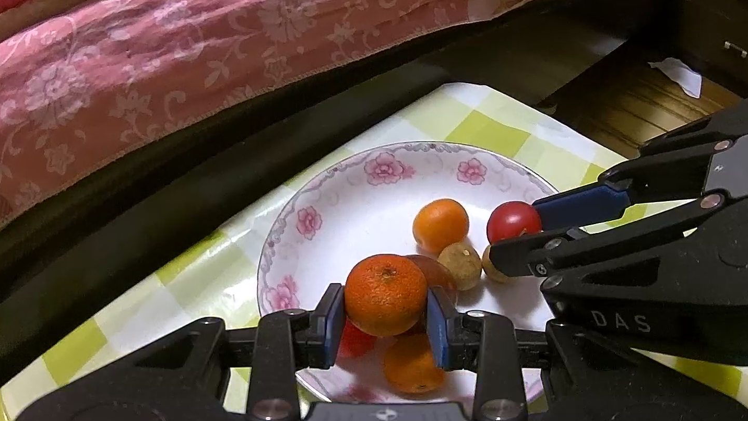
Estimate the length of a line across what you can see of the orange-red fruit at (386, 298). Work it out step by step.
Actual span ≈ 3.0 cm
Edges: (386, 254), (386, 336)
Span in pixels = 336 - 254 = 82 px
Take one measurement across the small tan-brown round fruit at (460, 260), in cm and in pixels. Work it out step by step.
Actual span ≈ 2.5 cm
Edges: (449, 245), (477, 284)
Span in pixels = √((477 - 449)² + (284 - 245)²) = 48 px
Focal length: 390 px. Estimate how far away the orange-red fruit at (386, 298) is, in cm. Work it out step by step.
Distance = focal length · actual span / span in pixels = 390 · 3.0 / 82 = 14.3 cm
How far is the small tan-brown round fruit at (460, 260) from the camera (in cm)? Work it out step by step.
Distance = focal length · actual span / span in pixels = 390 · 2.5 / 48 = 20.3 cm
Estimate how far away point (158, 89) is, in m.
0.193
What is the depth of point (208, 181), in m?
0.236
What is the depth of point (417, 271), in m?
0.143
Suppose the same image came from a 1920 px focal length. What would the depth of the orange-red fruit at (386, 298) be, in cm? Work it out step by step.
Distance = focal length · actual span / span in pixels = 1920 · 3.0 / 82 = 70.2 cm
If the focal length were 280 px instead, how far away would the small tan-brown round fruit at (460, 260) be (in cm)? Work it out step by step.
Distance = focal length · actual span / span in pixels = 280 · 2.5 / 48 = 14.6 cm
